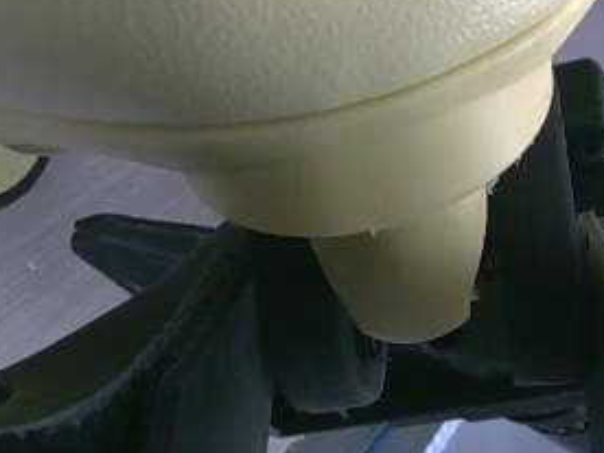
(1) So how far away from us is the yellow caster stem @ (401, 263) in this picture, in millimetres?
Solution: Depth: 113 millimetres.
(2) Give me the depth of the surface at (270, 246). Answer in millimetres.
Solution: The surface at (270, 246) sits about 125 millimetres away.
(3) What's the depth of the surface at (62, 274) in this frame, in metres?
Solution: 0.322 metres, roughly.
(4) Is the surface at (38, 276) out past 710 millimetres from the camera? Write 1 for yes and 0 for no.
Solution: 0
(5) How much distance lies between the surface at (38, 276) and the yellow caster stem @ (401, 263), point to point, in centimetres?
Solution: Looks like 22.6 centimetres.
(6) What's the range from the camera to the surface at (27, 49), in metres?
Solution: Somewhere near 0.075 metres.
